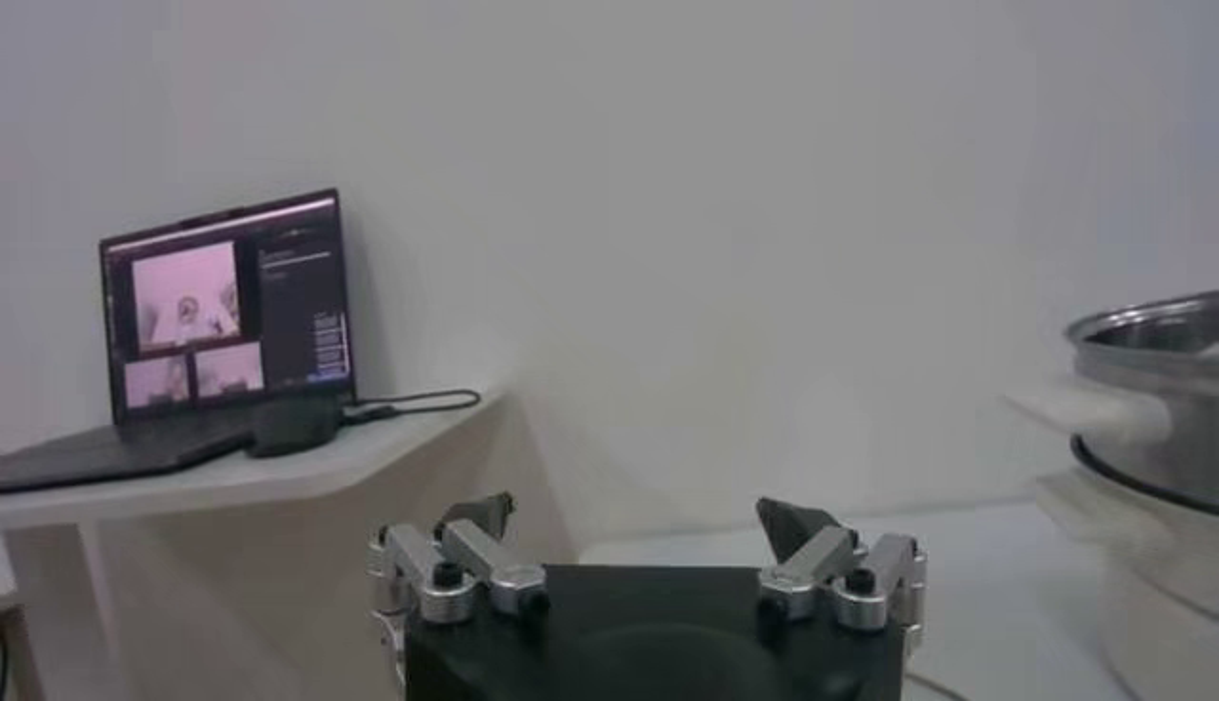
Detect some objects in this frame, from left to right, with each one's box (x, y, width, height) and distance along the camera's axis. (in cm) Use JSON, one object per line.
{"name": "black laptop", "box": [0, 190, 354, 301], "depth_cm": 78.5}
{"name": "black computer mouse", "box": [246, 396, 97, 61], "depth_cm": 51.7}
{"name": "black cable", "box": [343, 389, 139, 36], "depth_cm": 63.3}
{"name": "stacked steamer pot", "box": [1008, 291, 211, 410], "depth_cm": 30.7}
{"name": "black cable", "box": [1070, 434, 149, 82], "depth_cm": 38.7}

